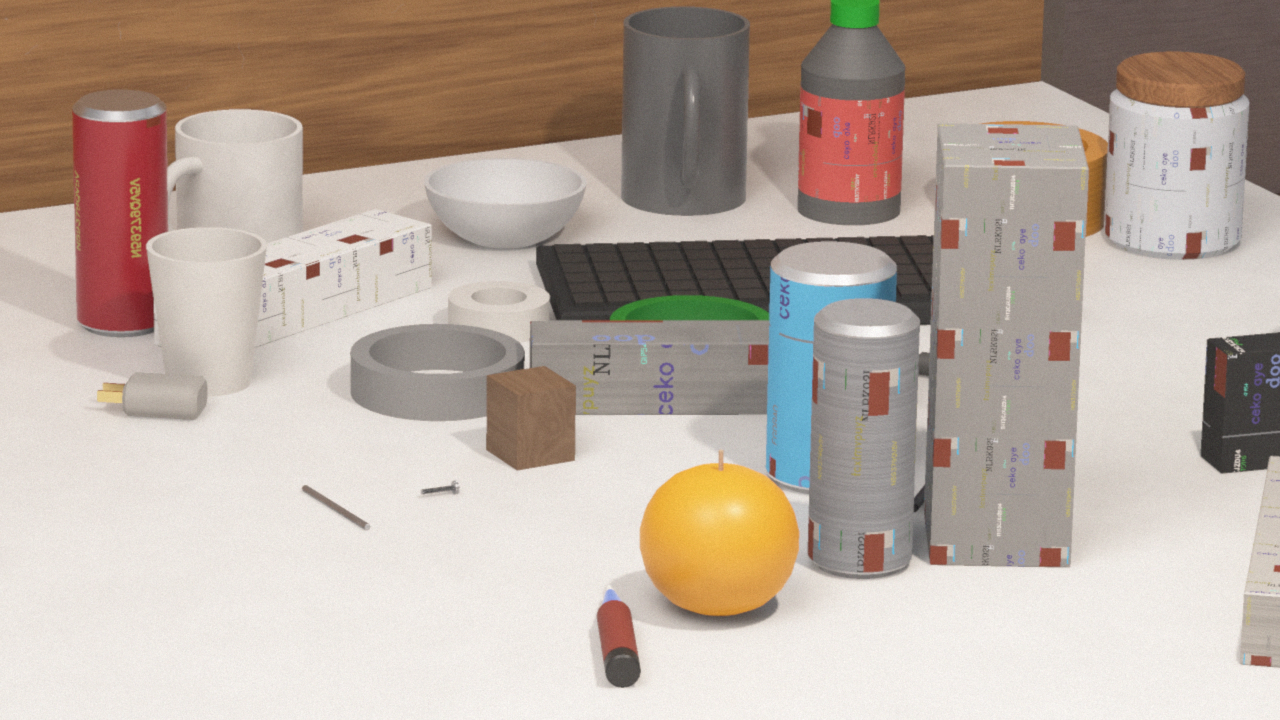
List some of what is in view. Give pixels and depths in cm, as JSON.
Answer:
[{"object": "box", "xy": [1005, 344], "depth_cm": 256.1}, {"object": "bowl", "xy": [505, 199], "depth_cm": 314.1}]

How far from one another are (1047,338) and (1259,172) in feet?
9.88

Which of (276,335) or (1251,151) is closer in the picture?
(276,335)

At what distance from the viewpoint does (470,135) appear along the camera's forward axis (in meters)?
3.30

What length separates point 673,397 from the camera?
280.6cm

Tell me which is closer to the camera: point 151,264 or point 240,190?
point 151,264

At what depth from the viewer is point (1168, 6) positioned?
212.94 inches

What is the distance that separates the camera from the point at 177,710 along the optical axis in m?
2.41

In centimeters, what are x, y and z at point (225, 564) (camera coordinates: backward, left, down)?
(-258.6, 20.9, 10.3)

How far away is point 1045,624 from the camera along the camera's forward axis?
252.6 cm

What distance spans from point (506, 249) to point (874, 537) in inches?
22.75

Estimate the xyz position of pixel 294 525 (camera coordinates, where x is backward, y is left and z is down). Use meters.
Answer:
(-2.640, 0.178, 0.085)

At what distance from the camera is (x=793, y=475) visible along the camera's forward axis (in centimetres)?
269.2

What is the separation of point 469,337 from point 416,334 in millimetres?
30

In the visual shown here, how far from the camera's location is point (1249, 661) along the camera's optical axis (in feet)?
8.13

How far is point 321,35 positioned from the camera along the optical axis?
3231mm

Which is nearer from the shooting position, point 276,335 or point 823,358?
point 823,358

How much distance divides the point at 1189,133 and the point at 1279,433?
1.202ft
